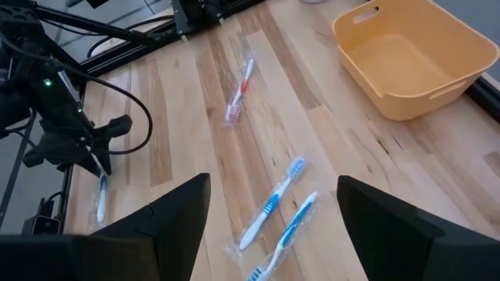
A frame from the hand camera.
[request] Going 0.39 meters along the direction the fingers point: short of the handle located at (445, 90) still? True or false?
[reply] false
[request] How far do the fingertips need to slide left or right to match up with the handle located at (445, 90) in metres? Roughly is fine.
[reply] 0.24 right
